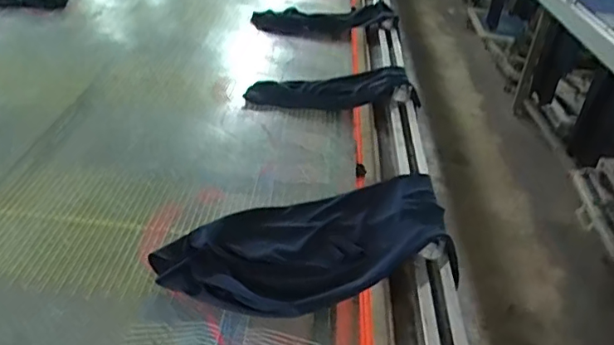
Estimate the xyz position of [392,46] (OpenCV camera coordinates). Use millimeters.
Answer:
(217, -320, 1427)

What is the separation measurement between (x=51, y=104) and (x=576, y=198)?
5.189ft

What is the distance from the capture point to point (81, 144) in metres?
0.97

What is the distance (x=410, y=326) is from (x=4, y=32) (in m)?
1.24

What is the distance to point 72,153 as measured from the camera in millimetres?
948

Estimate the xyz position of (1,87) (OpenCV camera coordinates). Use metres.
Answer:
(-0.635, -0.177, 1.163)

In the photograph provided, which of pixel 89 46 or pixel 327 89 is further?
pixel 89 46

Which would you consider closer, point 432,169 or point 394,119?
point 394,119

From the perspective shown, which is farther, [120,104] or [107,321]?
[120,104]

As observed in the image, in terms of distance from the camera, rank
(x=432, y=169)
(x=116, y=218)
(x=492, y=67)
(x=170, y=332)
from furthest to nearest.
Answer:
1. (x=492, y=67)
2. (x=432, y=169)
3. (x=116, y=218)
4. (x=170, y=332)

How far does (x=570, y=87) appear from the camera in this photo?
2084mm

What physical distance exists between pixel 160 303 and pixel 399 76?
740 millimetres

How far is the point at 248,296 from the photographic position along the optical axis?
693 mm

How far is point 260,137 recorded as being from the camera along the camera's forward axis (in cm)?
104.3

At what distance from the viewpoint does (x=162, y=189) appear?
893mm

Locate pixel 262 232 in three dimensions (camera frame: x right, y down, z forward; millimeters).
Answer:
(-64, 86, 803)

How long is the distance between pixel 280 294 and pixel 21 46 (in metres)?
1.02

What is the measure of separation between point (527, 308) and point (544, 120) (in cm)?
79.7

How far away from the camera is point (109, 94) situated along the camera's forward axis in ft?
3.75

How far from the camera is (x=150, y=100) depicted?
1.12 m

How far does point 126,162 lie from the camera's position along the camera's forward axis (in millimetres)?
941

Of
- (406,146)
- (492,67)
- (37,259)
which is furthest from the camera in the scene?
(492,67)

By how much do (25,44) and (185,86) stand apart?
18.41 inches
